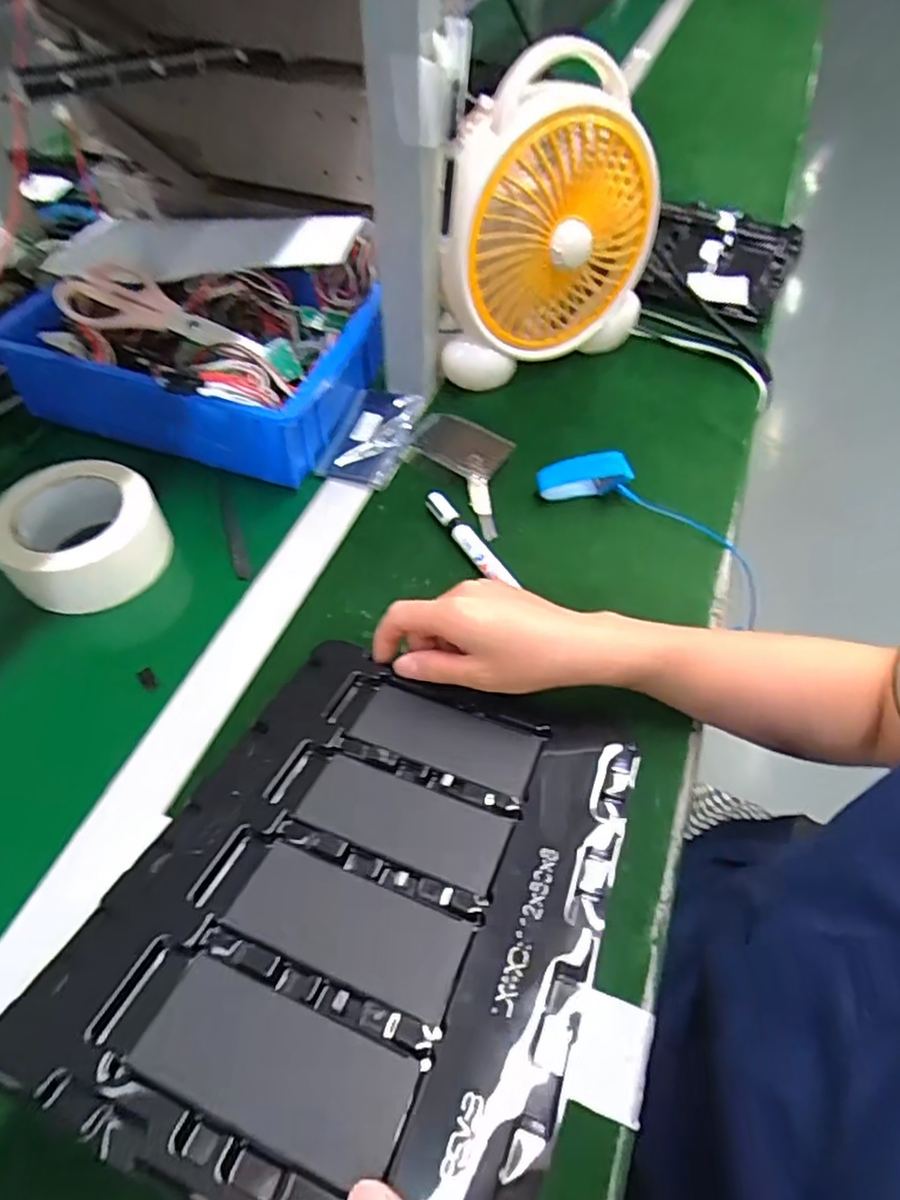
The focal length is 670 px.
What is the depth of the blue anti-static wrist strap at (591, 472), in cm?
56.2
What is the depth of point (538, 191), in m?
0.564
